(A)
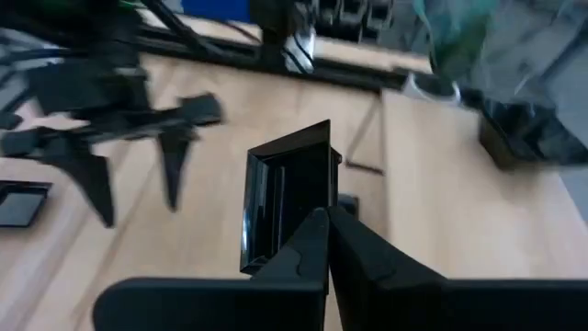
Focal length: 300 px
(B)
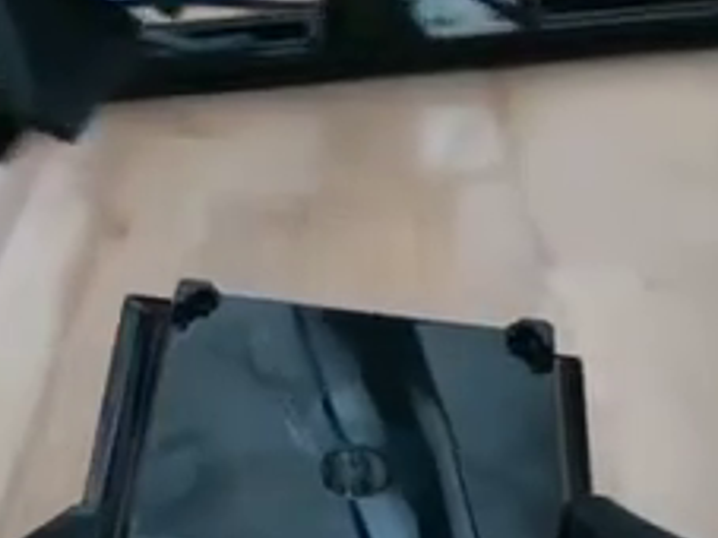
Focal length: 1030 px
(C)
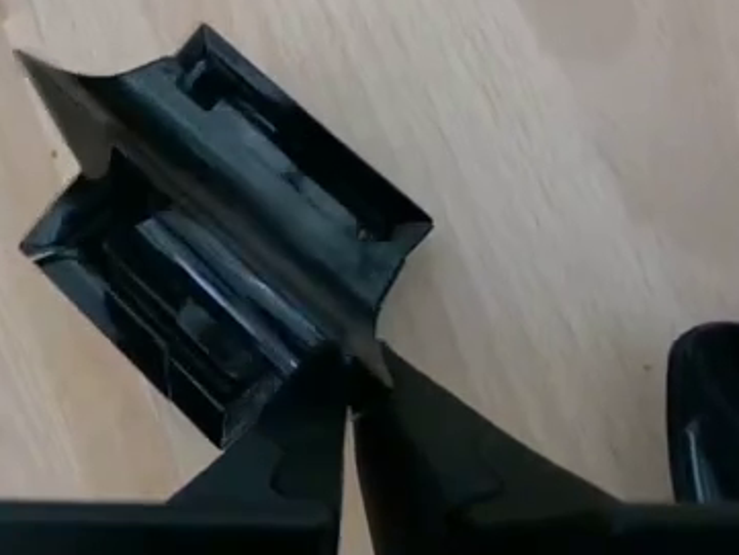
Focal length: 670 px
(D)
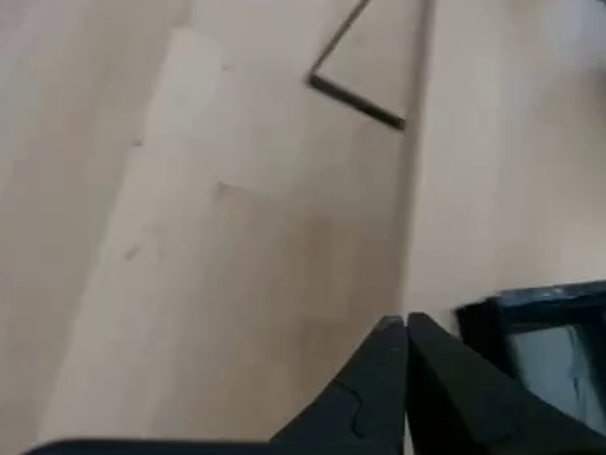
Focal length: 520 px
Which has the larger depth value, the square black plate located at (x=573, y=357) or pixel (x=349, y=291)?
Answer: pixel (x=349, y=291)
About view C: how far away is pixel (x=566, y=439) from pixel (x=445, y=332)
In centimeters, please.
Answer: 6cm
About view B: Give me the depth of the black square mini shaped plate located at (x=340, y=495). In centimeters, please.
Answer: 11cm
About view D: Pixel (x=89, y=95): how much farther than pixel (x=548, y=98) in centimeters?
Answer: 9cm
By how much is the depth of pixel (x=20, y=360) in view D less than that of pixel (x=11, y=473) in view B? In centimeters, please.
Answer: 11cm
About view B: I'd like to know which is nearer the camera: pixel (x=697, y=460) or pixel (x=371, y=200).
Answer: pixel (x=697, y=460)
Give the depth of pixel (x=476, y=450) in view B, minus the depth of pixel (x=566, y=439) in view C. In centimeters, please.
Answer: -16cm
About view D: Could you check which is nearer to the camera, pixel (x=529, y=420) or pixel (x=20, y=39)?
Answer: pixel (x=529, y=420)
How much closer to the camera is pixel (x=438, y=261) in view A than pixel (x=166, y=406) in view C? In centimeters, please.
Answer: 8cm
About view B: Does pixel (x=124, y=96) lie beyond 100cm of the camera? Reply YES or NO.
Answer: NO
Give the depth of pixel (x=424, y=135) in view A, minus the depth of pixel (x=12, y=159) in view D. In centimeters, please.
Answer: 6cm
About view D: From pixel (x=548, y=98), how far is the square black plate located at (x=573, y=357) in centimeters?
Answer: 13cm
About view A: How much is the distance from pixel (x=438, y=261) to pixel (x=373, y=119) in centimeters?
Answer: 38cm
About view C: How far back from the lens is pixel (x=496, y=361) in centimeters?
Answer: 29cm
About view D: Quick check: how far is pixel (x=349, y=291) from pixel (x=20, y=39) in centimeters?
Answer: 23cm
